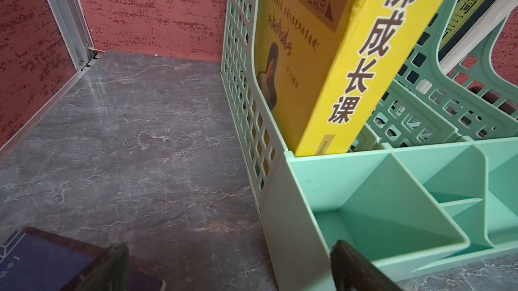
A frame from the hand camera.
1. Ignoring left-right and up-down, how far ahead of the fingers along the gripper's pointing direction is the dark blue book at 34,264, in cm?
3.6 cm more.
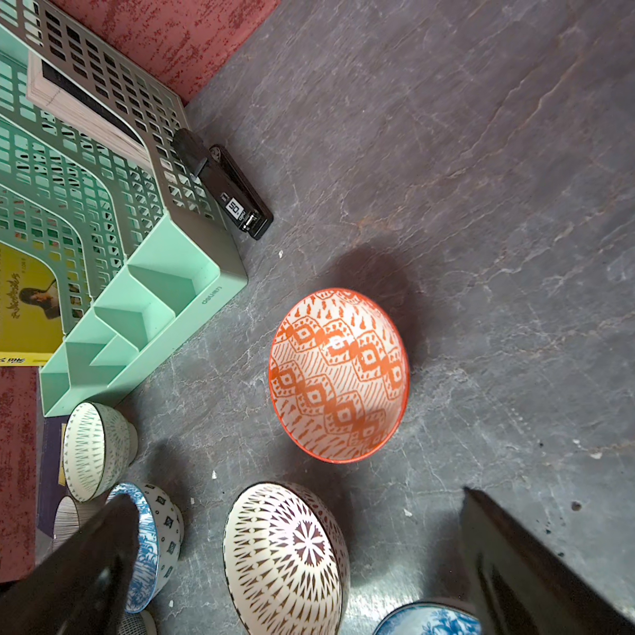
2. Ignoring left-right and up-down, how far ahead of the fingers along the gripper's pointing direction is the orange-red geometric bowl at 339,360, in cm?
19.7 cm more.
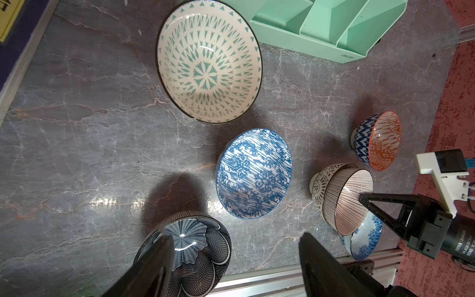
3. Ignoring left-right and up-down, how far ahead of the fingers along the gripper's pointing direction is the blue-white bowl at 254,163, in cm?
17.1 cm more.
